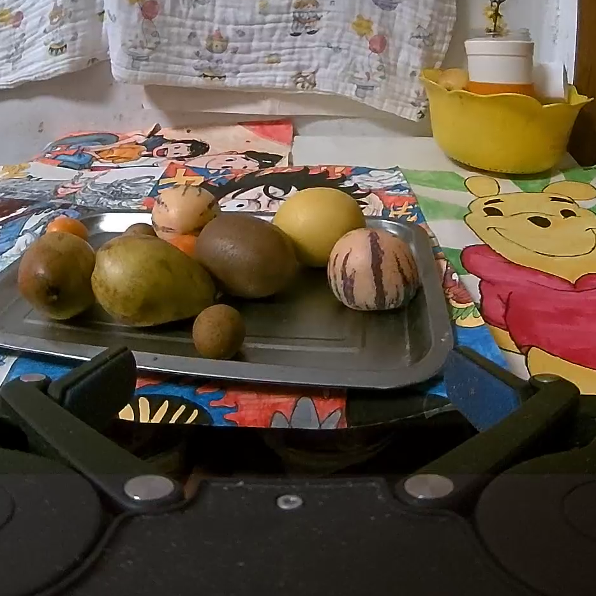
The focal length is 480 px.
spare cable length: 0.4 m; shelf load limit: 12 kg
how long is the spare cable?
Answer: the spare cable is 0.4 m long.
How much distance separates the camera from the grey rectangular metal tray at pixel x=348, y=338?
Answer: 0.255 metres
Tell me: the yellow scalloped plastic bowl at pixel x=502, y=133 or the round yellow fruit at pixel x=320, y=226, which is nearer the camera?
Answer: the round yellow fruit
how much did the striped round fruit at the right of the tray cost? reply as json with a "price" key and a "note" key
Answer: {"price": null, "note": "can't tell the price from a photo"}
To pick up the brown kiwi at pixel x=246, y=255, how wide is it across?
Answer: 0.062 metres
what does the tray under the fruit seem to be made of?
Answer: shiny metal, maybe stainless steel
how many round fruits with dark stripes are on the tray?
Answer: there are two striped round fruits on the tray.
